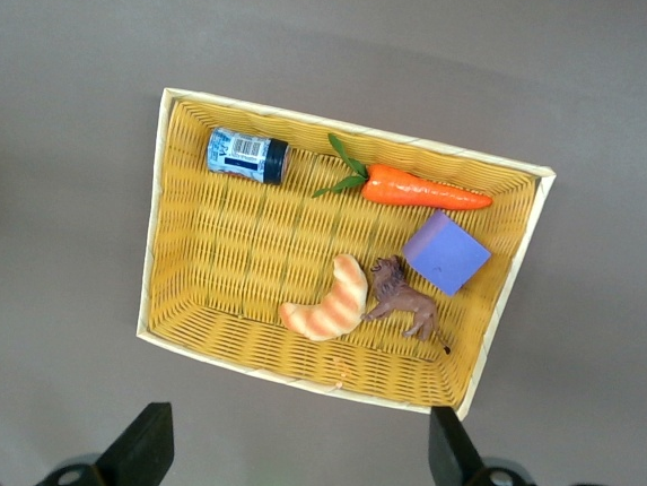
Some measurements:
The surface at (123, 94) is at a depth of 491 millimetres.
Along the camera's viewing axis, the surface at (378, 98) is 466 millimetres out.
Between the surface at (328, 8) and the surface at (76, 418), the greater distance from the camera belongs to the surface at (76, 418).
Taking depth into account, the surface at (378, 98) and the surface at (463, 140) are 101 millimetres apart.
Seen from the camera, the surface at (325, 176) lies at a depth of 490 millimetres.
